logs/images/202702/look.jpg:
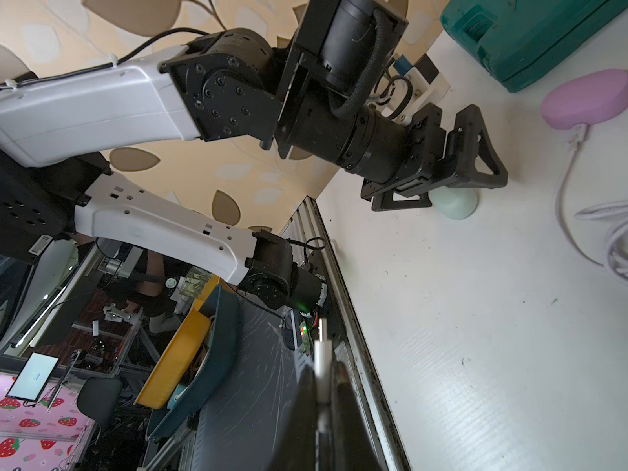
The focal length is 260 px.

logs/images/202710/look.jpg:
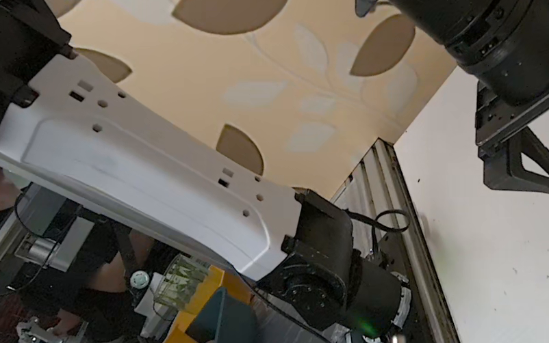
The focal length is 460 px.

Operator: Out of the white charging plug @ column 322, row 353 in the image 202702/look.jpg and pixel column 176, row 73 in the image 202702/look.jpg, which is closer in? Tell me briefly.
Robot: The white charging plug @ column 322, row 353 in the image 202702/look.jpg is in front.
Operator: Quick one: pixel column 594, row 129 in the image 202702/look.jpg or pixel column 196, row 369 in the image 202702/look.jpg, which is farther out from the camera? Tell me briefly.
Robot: It would be pixel column 196, row 369 in the image 202702/look.jpg.
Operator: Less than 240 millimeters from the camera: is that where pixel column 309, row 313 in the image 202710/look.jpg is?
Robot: No.
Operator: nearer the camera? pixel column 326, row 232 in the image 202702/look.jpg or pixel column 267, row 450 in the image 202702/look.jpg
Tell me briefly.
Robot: Pixel column 267, row 450 in the image 202702/look.jpg.
